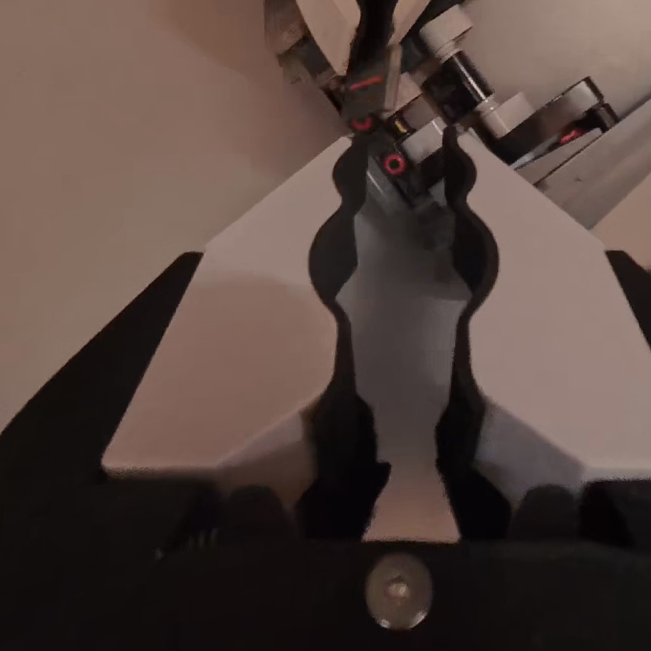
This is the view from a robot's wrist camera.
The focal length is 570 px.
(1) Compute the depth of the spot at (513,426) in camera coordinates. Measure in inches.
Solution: 2.8 inches
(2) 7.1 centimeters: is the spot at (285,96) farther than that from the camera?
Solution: yes
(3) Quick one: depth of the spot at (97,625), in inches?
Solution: 2.2 inches
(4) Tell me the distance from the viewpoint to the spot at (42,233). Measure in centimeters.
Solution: 20.4 centimeters
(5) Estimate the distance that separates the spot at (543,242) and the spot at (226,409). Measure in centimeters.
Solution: 5.5 centimeters
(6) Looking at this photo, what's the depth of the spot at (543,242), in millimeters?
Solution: 91 millimeters
